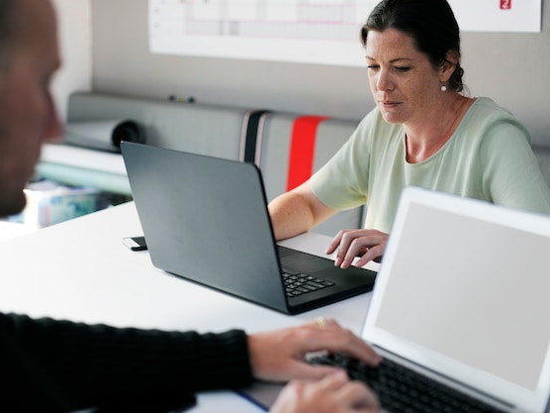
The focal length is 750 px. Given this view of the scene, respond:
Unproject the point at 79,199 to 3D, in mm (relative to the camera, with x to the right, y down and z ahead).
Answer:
(-831, -29, 3216)

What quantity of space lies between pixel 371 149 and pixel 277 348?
3.38 ft

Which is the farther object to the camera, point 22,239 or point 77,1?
point 77,1

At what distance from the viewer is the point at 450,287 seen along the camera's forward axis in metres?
1.06

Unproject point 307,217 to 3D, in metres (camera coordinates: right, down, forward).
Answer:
(0.08, 0.03, 1.82)

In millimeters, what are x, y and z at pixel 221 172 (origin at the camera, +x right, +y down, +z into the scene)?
(-89, -56, 1249)

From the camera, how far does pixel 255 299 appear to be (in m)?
1.33

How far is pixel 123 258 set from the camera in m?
1.58

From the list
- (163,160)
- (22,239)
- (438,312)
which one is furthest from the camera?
(22,239)

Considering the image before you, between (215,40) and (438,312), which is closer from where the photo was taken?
(438,312)

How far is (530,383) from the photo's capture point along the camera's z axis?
3.15 feet

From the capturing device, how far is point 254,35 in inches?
119

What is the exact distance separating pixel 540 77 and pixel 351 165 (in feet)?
2.58

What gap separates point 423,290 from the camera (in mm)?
1085

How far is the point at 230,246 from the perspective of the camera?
1301 mm

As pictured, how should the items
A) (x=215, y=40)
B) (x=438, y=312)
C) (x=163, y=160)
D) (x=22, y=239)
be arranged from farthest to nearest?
(x=215, y=40) > (x=22, y=239) > (x=163, y=160) > (x=438, y=312)

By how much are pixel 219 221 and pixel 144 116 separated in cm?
205

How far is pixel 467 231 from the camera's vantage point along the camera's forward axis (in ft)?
3.44

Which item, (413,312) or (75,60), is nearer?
(413,312)

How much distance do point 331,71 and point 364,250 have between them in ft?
4.84

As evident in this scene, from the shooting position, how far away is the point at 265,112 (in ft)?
9.52

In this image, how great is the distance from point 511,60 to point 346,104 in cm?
64

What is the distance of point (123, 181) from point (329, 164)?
124 centimetres
